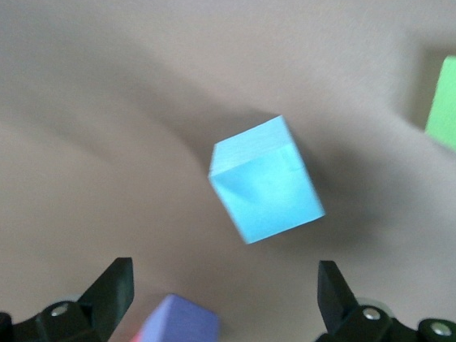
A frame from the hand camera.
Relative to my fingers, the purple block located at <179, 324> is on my left.
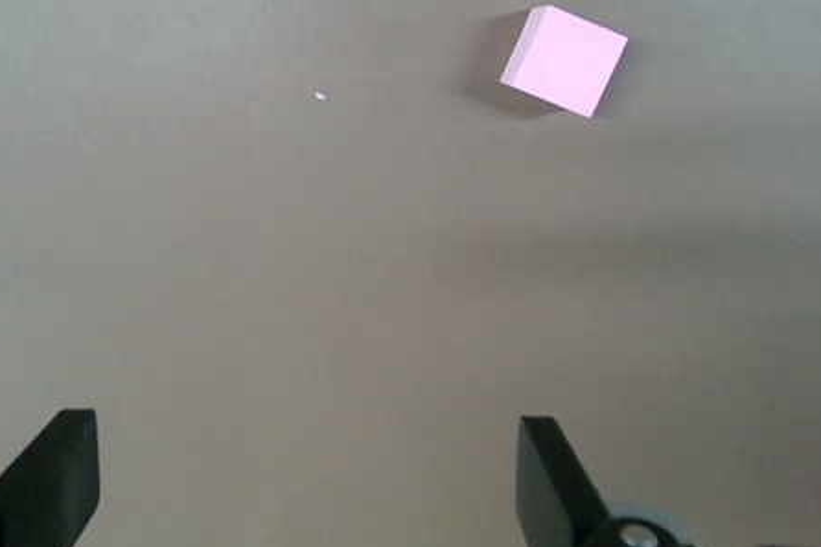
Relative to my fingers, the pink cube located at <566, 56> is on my right.
